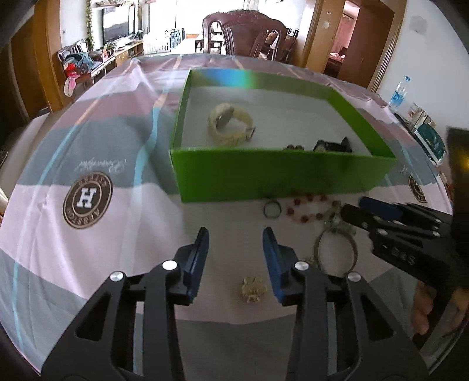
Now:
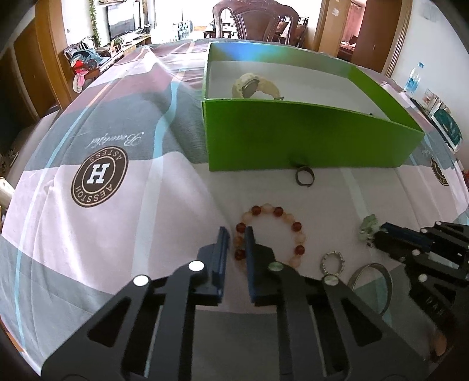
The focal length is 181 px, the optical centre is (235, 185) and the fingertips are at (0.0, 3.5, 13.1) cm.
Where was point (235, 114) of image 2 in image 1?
[201, 161]
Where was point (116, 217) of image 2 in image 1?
[103, 241]
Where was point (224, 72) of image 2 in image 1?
[202, 98]
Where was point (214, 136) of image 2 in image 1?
[183, 177]
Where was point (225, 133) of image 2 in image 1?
[192, 175]
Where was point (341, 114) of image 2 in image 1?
[307, 156]
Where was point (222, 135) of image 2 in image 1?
[190, 176]
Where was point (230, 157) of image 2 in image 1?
[200, 192]
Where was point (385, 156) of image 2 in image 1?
[356, 182]
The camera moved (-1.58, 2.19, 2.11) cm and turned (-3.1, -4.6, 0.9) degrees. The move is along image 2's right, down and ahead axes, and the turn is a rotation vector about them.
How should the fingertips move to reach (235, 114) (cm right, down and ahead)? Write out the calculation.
Match in image 1: (201, 161)
Lens distortion: too large to triangulate
Estimated depth ≈ 11.2 cm
Right of the camera ≈ 0.1 cm
Down from the camera ≈ -4.7 cm
Offset = (right, down, depth) − fingertips = (0.1, -4.7, 11.2) − (0.0, 3.5, 13.1) = (0.1, -8.2, -1.9) cm
Would closing now pinch that exact spot? no
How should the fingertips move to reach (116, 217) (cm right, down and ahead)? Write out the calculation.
Match in image 1: (103, 241)
Lens distortion: too large to triangulate
Estimated depth ≈ 13.1 cm
Right of the camera ≈ -10.4 cm
Down from the camera ≈ 2.8 cm
Offset = (right, down, depth) − fingertips = (-10.4, 2.8, 13.1) − (0.0, 3.5, 13.1) = (-10.4, -0.7, 0.0) cm
Would closing now pinch that exact spot? no
